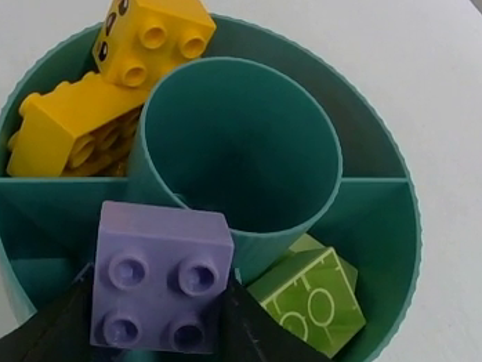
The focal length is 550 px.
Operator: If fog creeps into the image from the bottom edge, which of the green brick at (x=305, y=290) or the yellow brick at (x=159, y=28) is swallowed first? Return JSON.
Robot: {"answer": "the green brick"}
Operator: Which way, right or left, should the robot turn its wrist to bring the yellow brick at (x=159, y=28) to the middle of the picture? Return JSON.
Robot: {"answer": "left"}
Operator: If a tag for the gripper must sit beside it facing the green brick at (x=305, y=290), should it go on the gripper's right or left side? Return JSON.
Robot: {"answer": "right"}
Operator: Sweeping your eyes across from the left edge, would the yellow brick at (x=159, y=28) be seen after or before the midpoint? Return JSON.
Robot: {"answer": "before"}
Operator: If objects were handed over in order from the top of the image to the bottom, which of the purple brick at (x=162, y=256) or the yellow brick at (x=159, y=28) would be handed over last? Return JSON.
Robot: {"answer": "the purple brick"}
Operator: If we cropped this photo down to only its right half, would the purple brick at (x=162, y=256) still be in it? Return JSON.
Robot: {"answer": "no"}
